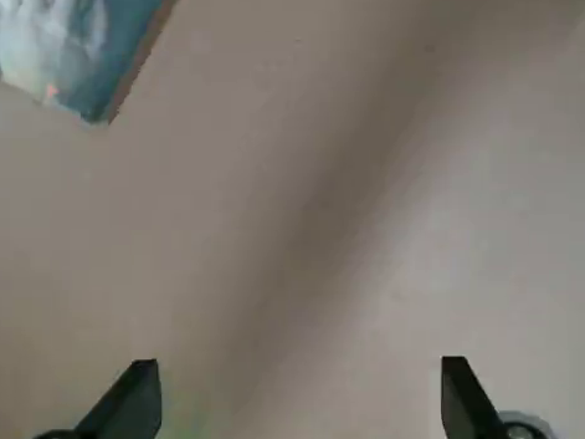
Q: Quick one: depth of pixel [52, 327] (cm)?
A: 58.9 centimetres.
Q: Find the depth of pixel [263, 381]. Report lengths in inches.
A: 25.4 inches.
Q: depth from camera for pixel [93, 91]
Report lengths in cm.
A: 47.1 centimetres.
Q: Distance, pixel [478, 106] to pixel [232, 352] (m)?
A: 0.420 metres.
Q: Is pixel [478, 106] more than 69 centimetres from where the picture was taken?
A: No.
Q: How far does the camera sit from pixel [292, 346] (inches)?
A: 24.6 inches.
